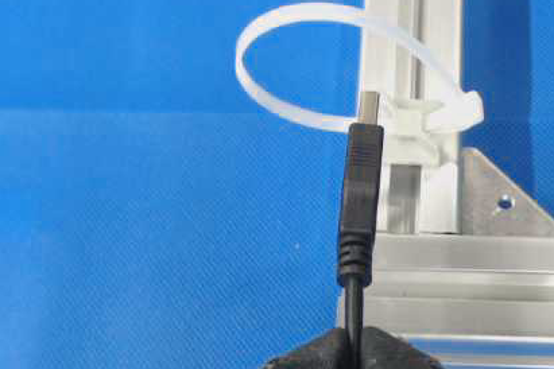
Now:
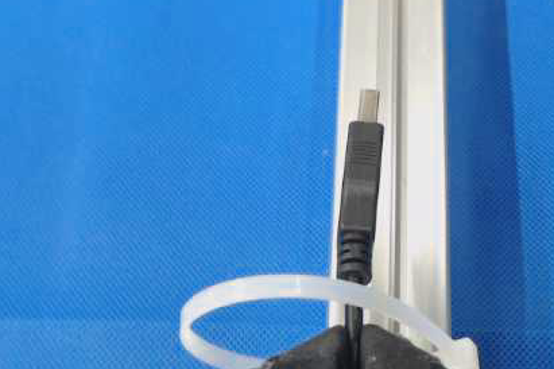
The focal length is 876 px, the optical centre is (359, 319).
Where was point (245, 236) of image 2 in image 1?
[290, 46]
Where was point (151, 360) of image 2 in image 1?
[210, 146]
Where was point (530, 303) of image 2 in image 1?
[538, 96]
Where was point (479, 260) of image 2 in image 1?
[494, 62]
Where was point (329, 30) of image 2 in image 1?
out of view
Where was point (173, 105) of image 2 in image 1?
out of view
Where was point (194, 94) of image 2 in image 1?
out of view
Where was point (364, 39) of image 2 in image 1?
out of view
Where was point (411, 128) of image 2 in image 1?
out of view
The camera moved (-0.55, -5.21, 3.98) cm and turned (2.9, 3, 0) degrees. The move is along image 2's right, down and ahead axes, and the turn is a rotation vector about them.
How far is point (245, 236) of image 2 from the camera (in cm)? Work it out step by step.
Match in image 1: (290, 46)
Lens distortion: small
Corrected for the turn = (290, 46) rotated by (-2.9, -3, 0) degrees = (245, 93)
Parallax in y = 93 - 236 = -143 px
Pixels from centre = 93 - 319 = -226 px
Depth = (focal length · move down - pixels from centre · move ahead) / parallax = (876 · (-5.21) - (-226) · 3.98) / (-143) = (-4563.96 - (-899.48)) / (-143) = -3664.48 / (-143) = 25.6 cm
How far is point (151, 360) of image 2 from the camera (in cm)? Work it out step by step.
Match in image 1: (210, 146)
Lens distortion: small
Corrected for the turn = (210, 146) rotated by (-2.9, -3, 0) degrees = (164, 190)
Parallax in y = 190 - 360 = -170 px
Pixels from centre = 190 - 319 = -129 px
Depth = (focal length · move down - pixels from centre · move ahead) / parallax = (876 · (-5.21) - (-129) · 3.98) / (-170) = (-4563.96 - (-513.42)) / (-170) = -4050.54 / (-170) = 23.8 cm
